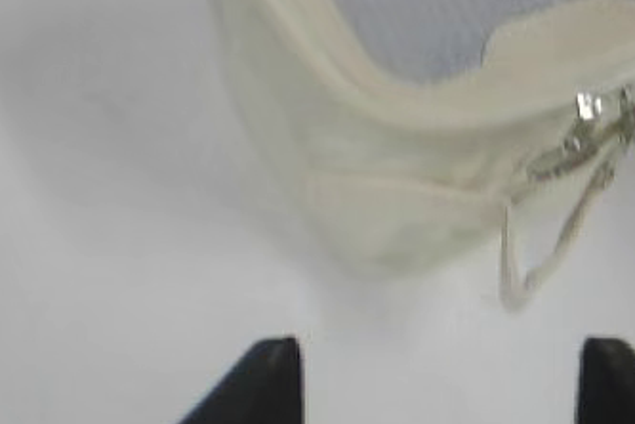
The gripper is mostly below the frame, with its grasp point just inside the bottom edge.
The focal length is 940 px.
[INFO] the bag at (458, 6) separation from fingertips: 0.232m.
